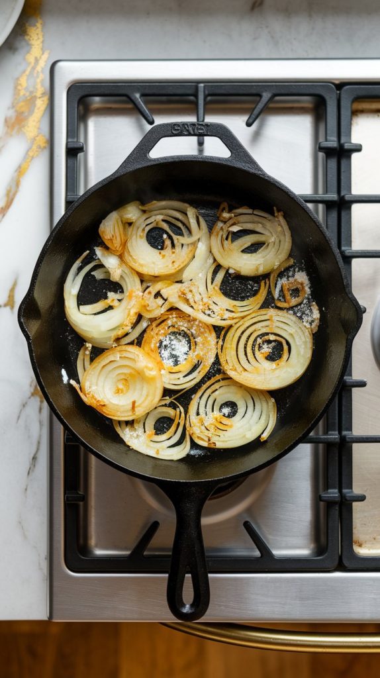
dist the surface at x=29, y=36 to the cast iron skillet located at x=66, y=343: 31 cm
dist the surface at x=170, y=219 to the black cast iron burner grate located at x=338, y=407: 24 cm
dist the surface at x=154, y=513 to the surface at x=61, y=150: 35 cm
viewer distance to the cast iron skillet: 86 cm
